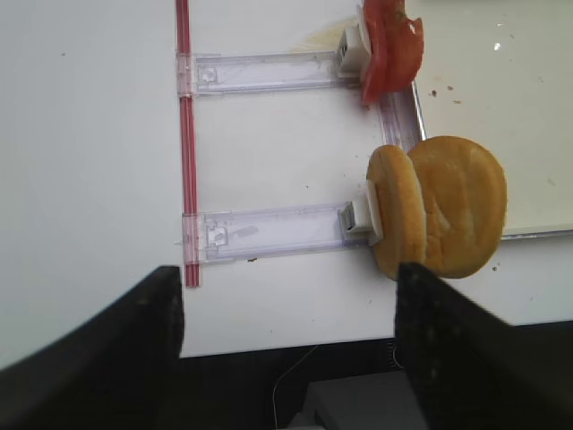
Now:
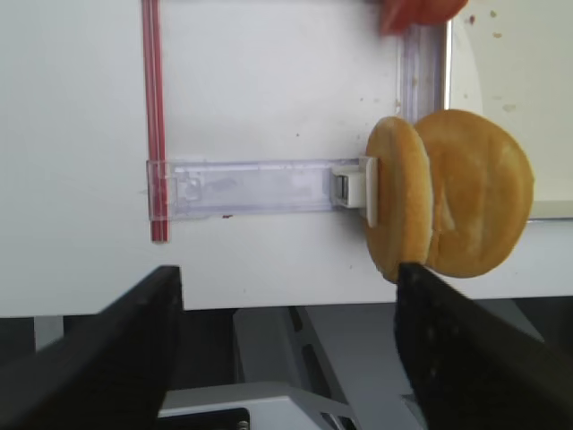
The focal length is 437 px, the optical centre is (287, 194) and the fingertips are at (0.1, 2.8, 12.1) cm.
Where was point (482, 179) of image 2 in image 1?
[461, 178]
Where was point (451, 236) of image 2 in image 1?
[449, 235]
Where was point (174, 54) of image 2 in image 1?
[205, 136]
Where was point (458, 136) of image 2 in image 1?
[435, 154]
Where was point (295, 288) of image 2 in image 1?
[317, 327]
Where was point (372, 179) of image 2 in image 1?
[373, 200]
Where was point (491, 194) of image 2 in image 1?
[471, 187]
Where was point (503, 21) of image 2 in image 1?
[459, 92]
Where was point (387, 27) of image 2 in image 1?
[366, 93]
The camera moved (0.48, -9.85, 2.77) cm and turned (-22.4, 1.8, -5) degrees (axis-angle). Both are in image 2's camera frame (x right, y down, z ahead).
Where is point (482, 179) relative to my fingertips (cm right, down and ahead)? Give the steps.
Same point in image 1: (461, 178)
Lens distortion: small
Corrected for the turn = (461, 178) rotated by (22.4, -1.8, 5) degrees = (469, 13)
Disparity in y = 13 - 179 = -166 px
Pixels from centre = 13 - 194 = -181 px
Depth = (focal length * move down - pixels from centre * move ahead) / disparity = (437 * (-9.85) - (-181) * 2.77) / (-166) = (-4304.45 - (-501.37)) / (-166) = -3803.08 / (-166) = 22.9 cm
Right of the camera = (x - centre x) * depth / focal length = (482 - 287) * 22.9 / 437 = 10.2 cm
Down from the camera = (y - centre y) * depth / focal length = (179 - 194) * 22.9 / 437 = -0.8 cm
Offset = (right, down, depth) - fingertips = (10.2, -0.8, 22.9) - (0.1, 2.8, 12.1) = (10.1, -3.6, 10.8) cm
Would the fingertips close on that exact spot? no
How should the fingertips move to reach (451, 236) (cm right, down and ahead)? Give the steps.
Same point in image 1: (449, 235)
Lens distortion: small
Corrected for the turn = (449, 235) rotated by (22.4, -1.8, 5) degrees = (442, 75)
Disparity in y = 75 - 236 = -161 px
Pixels from centre = 75 - 194 = -119 px
Depth = (focal length * move down - pixels from centre * move ahead) / disparity = (437 * (-9.85) - (-119) * 2.77) / (-161) = (-4304.45 - (-329.63)) / (-161) = -3974.82 / (-161) = 24.7 cm
Right of the camera = (x - centre x) * depth / focal length = (451 - 287) * 24.7 / 437 = 9.3 cm
Down from the camera = (y - centre y) * depth / focal length = (236 - 194) * 24.7 / 437 = 2.4 cm
Offset = (right, down, depth) - fingertips = (9.3, 2.4, 24.7) - (0.1, 2.8, 12.1) = (9.2, -0.4, 12.6) cm
Would the fingertips close on that exact spot? no
